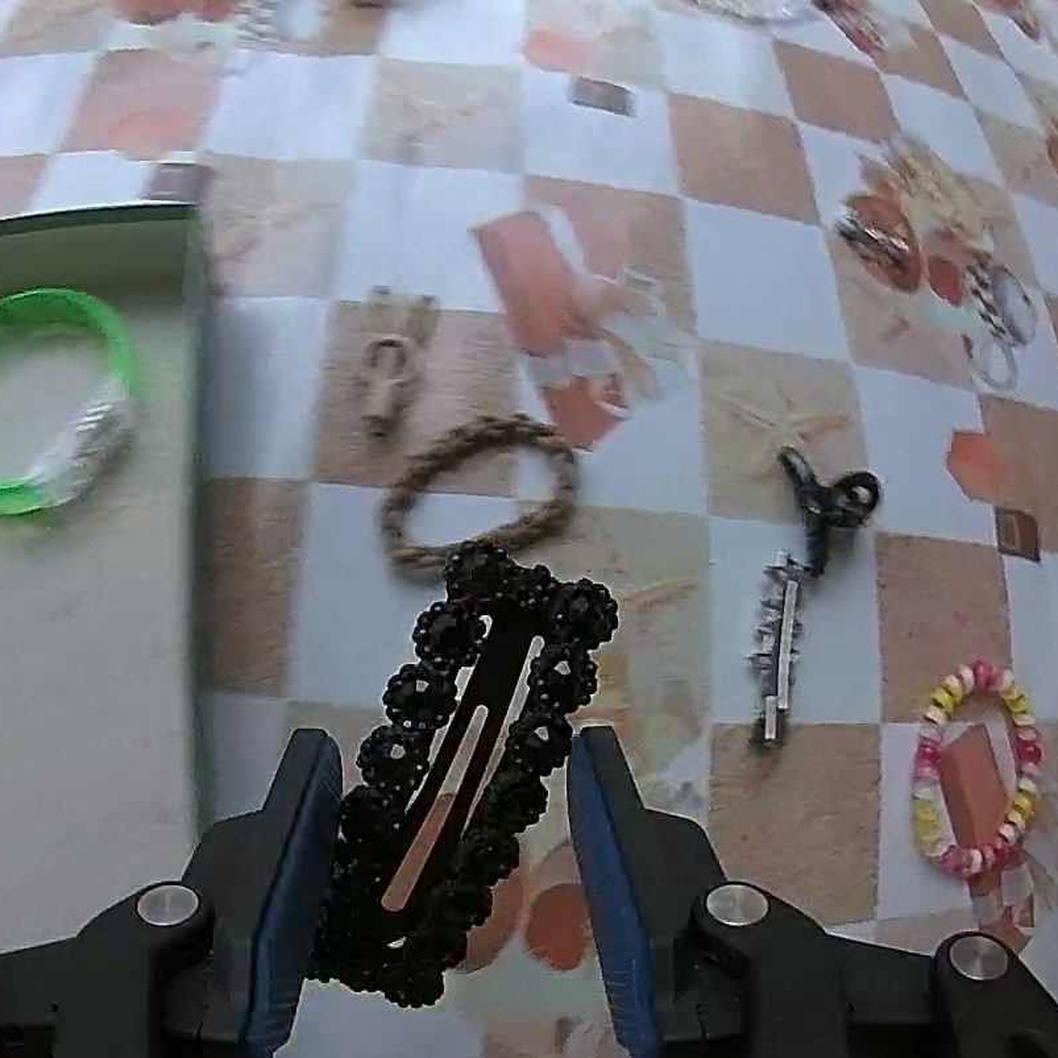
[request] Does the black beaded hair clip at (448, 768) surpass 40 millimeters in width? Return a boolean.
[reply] false
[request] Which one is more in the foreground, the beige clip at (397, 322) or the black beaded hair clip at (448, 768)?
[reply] It's the black beaded hair clip.
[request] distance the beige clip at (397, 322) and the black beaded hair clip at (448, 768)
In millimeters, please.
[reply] That's roughly 183 millimeters.
